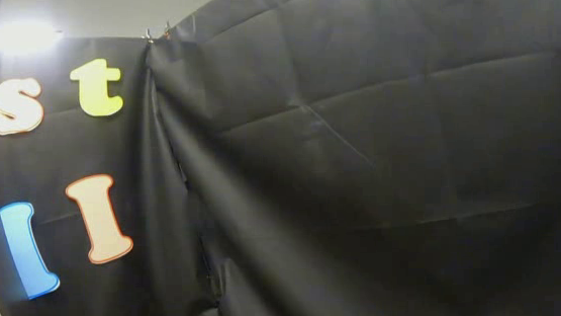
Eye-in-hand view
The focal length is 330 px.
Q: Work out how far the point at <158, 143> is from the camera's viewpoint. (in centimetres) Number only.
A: 107.4
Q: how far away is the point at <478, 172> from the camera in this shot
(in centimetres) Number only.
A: 49.4
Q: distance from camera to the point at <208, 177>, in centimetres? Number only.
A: 93.8
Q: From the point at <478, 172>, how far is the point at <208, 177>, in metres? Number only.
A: 0.715
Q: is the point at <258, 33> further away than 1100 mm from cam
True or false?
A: False
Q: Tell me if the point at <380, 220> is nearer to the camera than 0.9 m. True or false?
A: True
